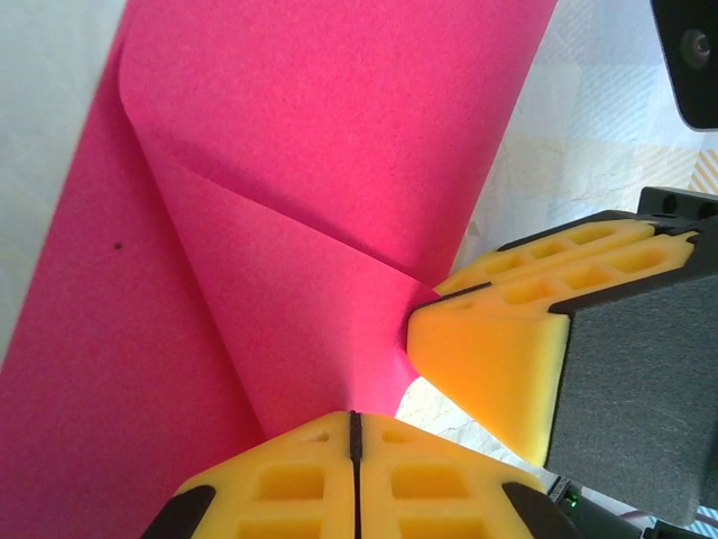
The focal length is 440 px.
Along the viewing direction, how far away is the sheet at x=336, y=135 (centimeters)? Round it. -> ~8 centimeters
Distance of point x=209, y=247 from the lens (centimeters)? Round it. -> ~6 centimeters
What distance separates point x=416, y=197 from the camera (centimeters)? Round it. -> ~10 centimeters
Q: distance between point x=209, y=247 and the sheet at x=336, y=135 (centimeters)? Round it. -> ~3 centimeters
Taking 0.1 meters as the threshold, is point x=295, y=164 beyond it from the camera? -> Nope
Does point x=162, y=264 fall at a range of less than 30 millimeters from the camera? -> Nope
